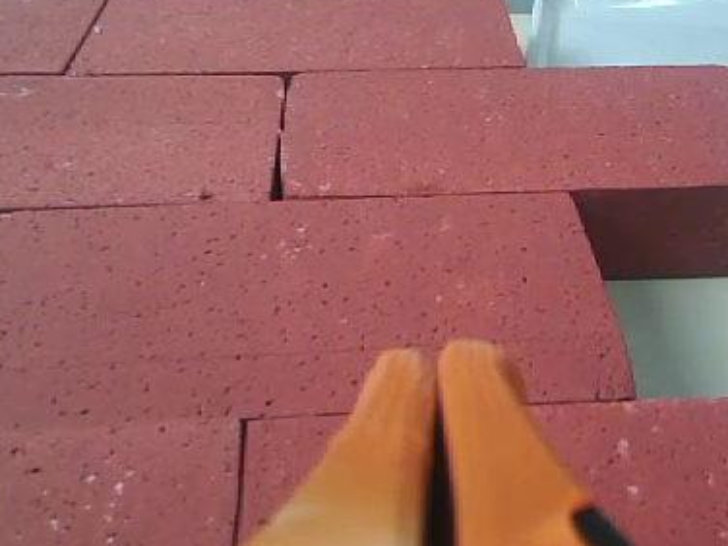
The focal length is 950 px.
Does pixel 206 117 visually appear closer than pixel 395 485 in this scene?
No

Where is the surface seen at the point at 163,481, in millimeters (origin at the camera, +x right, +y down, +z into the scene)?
(-55, 57, 283)

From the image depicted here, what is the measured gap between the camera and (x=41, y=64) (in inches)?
19.65

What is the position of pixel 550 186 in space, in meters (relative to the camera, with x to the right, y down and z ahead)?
(0.079, -0.036, 0.397)

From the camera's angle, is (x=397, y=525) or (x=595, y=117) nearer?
(x=397, y=525)

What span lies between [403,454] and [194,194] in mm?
320

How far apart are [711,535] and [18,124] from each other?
0.343 m

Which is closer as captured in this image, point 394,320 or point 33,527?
point 33,527

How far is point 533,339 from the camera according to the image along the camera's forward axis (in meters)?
0.322

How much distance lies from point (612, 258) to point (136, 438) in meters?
0.223

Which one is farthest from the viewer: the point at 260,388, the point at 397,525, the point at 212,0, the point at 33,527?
the point at 212,0

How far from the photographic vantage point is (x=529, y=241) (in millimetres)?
366

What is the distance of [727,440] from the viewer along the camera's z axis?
285mm

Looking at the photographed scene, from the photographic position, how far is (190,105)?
462 mm

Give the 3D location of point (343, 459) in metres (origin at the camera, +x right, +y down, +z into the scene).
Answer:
(-0.002, 0.017, 0.091)

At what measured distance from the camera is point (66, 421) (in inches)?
11.99

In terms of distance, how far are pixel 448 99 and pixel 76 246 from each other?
0.611 feet

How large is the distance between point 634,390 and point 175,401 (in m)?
0.144

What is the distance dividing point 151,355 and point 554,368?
0.131 m

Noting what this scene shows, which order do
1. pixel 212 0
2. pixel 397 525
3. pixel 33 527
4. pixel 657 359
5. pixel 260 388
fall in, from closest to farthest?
pixel 397 525 < pixel 33 527 < pixel 260 388 < pixel 657 359 < pixel 212 0

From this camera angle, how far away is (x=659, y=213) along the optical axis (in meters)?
0.406

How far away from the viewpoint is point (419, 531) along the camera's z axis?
80 millimetres

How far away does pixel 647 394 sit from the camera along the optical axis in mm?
376
